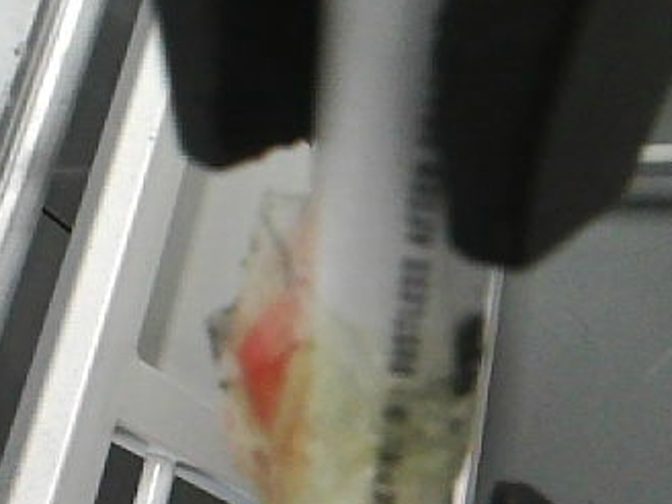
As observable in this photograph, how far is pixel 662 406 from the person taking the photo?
98.4 cm

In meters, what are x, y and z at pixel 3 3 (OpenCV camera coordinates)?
(-0.080, -0.060, 0.237)

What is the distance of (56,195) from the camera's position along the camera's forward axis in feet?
0.842

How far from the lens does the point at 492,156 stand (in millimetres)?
64

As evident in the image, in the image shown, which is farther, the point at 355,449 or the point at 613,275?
the point at 613,275

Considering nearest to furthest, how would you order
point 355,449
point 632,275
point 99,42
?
point 355,449 → point 99,42 → point 632,275

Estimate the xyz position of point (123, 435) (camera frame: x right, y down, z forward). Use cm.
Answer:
(-6.1, 5.3, 28.6)

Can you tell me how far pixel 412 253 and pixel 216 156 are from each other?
1.7cm

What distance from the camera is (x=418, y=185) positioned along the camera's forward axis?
7.2 cm

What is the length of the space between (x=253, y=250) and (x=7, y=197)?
154 millimetres

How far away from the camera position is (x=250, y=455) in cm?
9.9

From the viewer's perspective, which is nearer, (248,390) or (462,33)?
(462,33)

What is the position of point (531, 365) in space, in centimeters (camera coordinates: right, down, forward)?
(19.2, 11.3, 102.9)

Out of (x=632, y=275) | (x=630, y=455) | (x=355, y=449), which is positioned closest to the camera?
(x=355, y=449)

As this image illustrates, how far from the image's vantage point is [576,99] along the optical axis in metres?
0.063

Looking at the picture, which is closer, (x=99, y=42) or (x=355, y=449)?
(x=355, y=449)

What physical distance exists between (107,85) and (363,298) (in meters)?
0.219

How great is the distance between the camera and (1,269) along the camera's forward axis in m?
0.233

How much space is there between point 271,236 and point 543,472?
0.929m

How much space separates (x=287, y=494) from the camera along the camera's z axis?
3.75 inches

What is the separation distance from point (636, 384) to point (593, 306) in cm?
9.0

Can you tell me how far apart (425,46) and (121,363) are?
0.748ft

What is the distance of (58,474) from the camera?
0.833 feet
